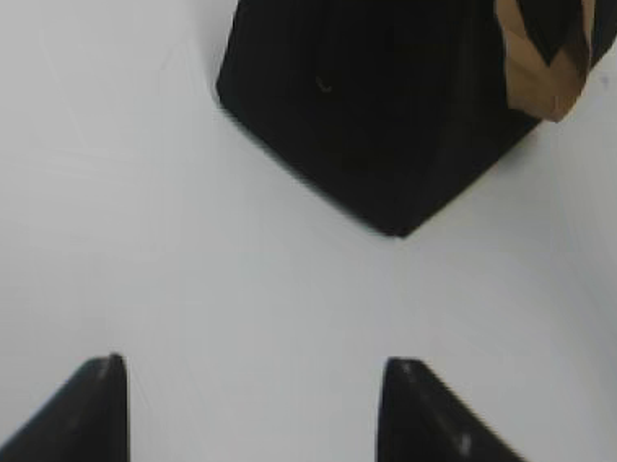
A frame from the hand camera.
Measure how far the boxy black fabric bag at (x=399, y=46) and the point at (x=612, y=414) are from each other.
19.4 centimeters
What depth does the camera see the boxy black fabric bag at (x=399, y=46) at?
34.4 centimeters
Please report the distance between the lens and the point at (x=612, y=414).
38.2 centimeters
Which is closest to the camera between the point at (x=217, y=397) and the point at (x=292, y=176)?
the point at (x=217, y=397)
